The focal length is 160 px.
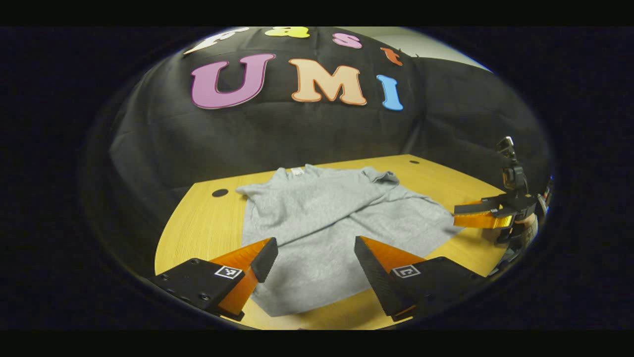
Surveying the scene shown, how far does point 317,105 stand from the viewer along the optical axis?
1.859 ft

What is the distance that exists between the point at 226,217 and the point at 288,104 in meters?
0.484

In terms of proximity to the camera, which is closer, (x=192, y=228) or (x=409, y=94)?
(x=192, y=228)

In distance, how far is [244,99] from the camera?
42.9 centimetres

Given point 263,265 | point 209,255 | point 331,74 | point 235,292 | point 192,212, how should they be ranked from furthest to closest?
1. point 331,74
2. point 192,212
3. point 209,255
4. point 263,265
5. point 235,292

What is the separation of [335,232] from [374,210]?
0.132 metres

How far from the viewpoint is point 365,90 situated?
583 millimetres

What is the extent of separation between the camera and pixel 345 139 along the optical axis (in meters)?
0.682

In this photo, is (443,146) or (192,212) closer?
(192,212)

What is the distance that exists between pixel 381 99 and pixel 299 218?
0.707 metres

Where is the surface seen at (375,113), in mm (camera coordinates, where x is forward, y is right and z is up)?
(650, 277, 374)

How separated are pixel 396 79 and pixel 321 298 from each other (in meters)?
0.988

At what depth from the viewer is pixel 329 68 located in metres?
0.484

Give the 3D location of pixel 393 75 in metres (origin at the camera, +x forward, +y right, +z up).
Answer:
(0.568, 0.394, 0.629)

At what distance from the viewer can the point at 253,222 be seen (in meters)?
0.312

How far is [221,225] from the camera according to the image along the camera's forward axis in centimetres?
30.6

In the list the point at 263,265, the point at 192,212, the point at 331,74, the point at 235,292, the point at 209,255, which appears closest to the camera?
the point at 235,292

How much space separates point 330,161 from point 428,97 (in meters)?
0.799

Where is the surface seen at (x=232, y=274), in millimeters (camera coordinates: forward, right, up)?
(64, -46, -57)

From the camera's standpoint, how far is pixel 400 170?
0.638 meters

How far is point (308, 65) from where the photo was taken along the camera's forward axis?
0.442 m

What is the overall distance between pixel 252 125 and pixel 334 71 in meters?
0.422

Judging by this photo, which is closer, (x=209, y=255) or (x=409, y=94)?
(x=209, y=255)
